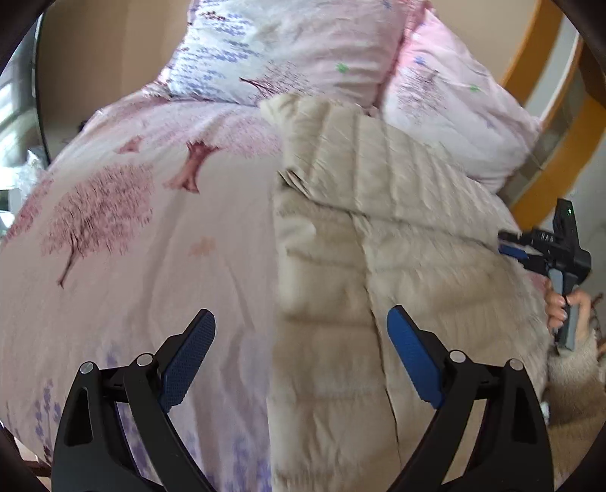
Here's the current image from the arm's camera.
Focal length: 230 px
Depth estimate for the surface at [443, 371], please.
=> ~62 mm
What's the as-the-crow-flies distance from the surface at [314, 253] to the surface at [270, 449]?
=> ~147 mm
whats closer to the camera the surface at [270, 449] or the surface at [314, 253]
=> the surface at [270, 449]
Pick the nearer of the surface at [197, 184] and the surface at [397, 103].
=> the surface at [197, 184]
Distance of the surface at [397, 302] from the lens?
=> ~178 mm
What's the z-distance of the surface at [370, 220] from the camera?
=> ~236 mm
